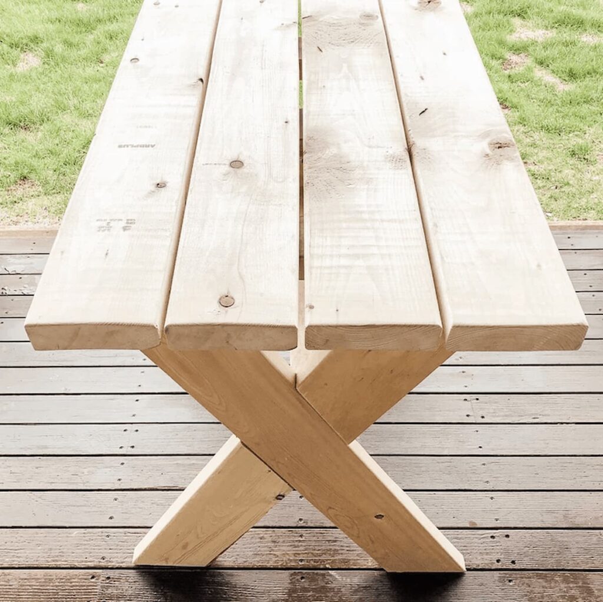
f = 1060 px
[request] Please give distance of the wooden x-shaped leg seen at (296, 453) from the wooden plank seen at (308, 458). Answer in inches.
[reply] 1.0 in
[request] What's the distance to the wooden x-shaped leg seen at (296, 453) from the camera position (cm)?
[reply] 178.1 cm
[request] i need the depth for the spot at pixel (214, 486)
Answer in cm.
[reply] 189.3 cm
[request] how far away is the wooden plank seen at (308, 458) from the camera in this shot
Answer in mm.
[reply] 1793 mm
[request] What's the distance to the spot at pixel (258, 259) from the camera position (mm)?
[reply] 1564 mm
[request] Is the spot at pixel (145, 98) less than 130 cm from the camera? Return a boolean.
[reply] false
